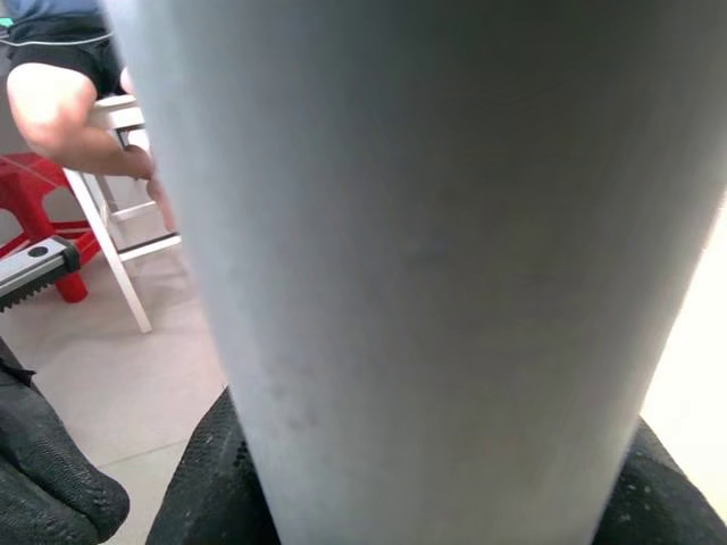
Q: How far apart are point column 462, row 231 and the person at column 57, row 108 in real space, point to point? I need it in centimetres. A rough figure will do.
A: ~102 centimetres
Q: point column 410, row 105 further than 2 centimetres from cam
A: yep
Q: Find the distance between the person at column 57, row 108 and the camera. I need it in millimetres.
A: ~839 millimetres
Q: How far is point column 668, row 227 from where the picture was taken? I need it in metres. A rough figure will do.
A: ~0.05 metres
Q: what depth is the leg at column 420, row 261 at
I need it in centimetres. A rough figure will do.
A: ~5 centimetres
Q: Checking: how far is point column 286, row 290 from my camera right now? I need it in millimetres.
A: ~51 millimetres
